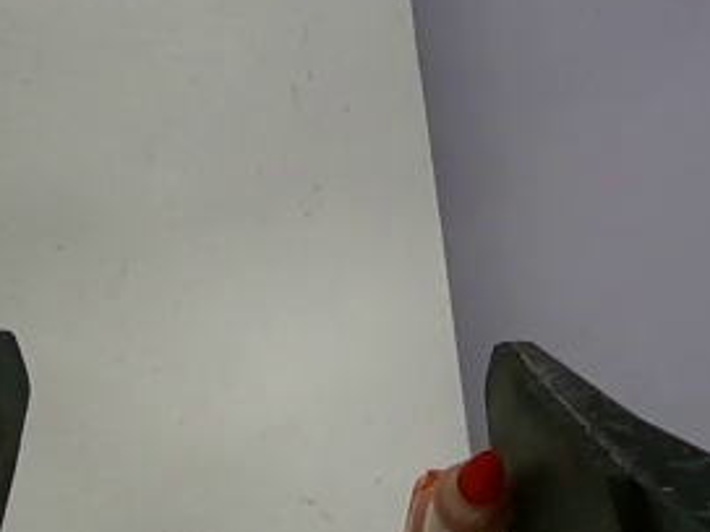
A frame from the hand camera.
Point column 184, row 400 has a depth from the camera of 478 mm.
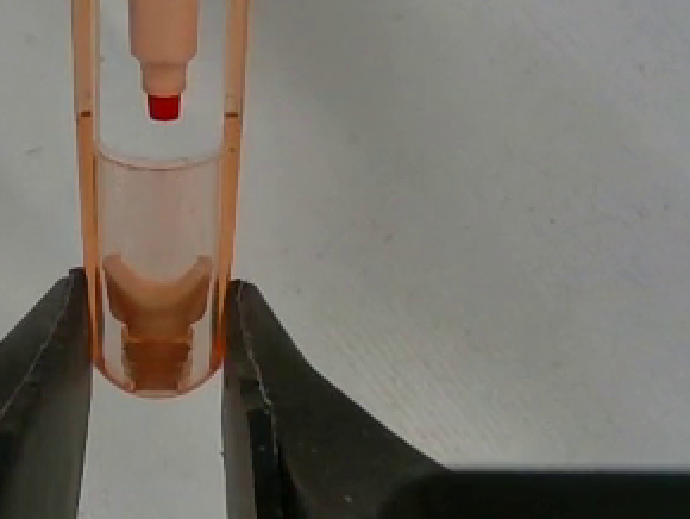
Point column 403, row 139 has a depth from the camera of 355 mm.
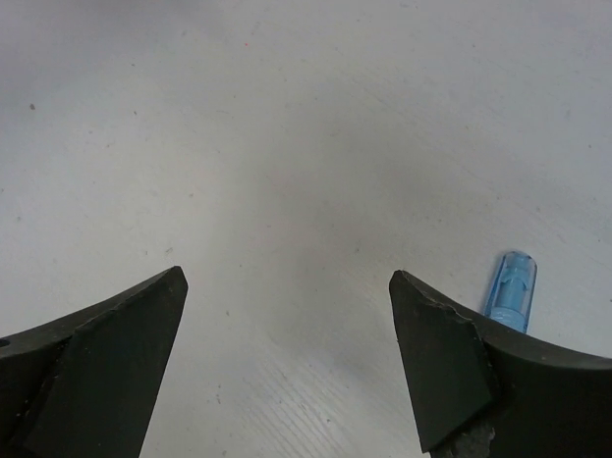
Point column 157, row 242 has a depth from the camera of 290 mm.
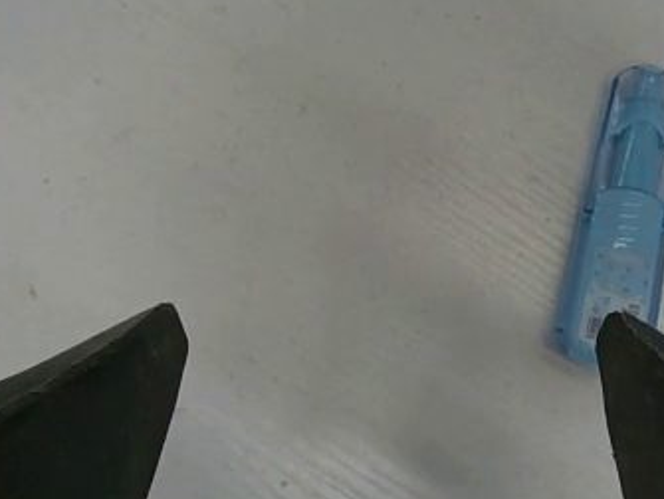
Point column 82, row 234 has a depth from the camera of 246 mm.
